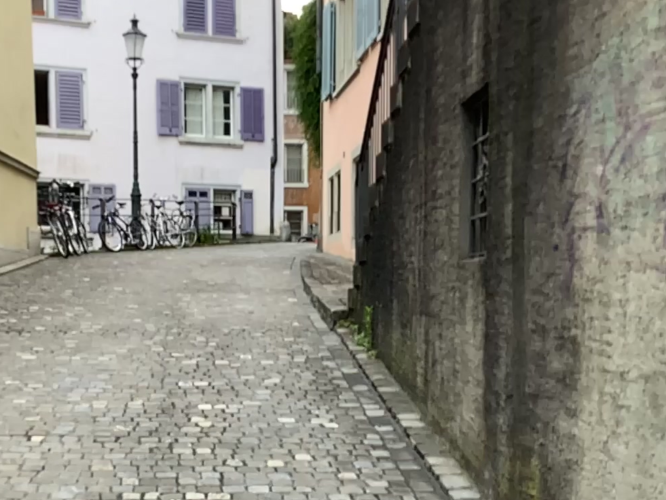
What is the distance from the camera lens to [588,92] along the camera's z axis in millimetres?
3458

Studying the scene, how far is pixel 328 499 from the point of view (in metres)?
4.64

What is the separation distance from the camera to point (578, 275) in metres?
3.50

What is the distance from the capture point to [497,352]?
174 inches

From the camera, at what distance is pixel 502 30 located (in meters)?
4.49

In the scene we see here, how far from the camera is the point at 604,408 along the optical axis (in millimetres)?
3252

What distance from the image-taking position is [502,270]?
4367mm

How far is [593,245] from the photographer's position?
11.1 ft

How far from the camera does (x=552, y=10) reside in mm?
3825
